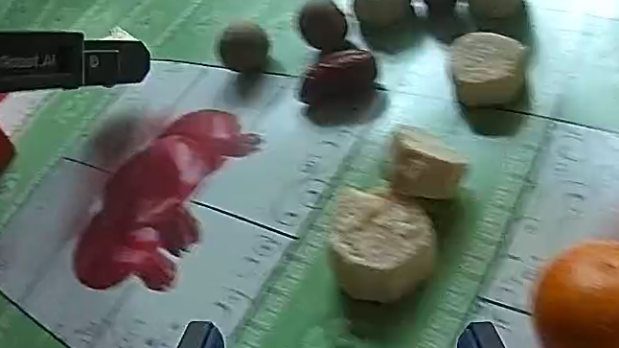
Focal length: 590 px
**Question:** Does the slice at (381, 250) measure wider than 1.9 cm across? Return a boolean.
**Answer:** True

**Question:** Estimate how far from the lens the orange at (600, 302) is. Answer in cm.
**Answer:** 11.6

